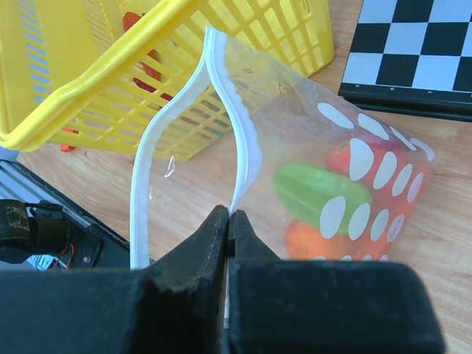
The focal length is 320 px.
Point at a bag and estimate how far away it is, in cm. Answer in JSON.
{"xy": [313, 166], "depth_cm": 18.3}
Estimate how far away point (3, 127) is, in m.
0.265
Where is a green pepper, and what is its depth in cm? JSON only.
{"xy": [307, 186], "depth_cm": 18.0}
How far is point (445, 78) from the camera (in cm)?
30.5
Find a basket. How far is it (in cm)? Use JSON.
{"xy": [66, 63], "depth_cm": 37.3}
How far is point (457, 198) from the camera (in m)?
0.313
